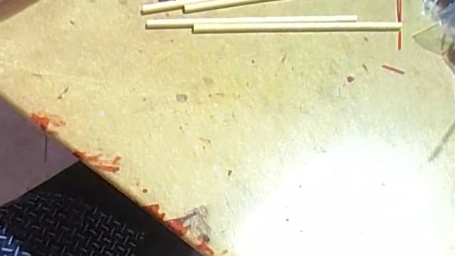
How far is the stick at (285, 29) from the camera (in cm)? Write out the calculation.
Edge pixels: (193, 29), (402, 26)
True size ≈ 15.1 cm
Apparent size = sqrt((402 - 193)^2 + (29 - 26)^2) = 209 px
Focal length ≈ 410 px
Distance from the camera = focal length * true size / apparent size = 410 * 15.1 / 209 = 29.6 cm
